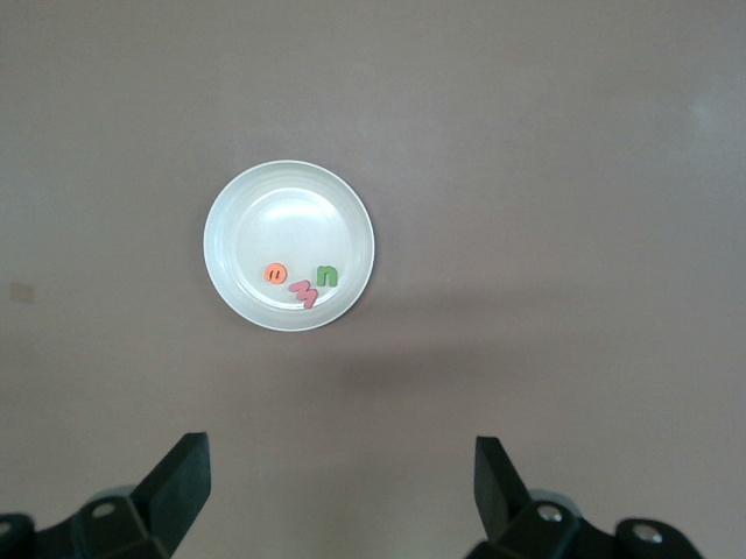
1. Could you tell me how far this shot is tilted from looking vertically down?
7 degrees
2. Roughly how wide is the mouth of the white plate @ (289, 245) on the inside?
7 in
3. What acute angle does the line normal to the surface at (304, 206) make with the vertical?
2 degrees
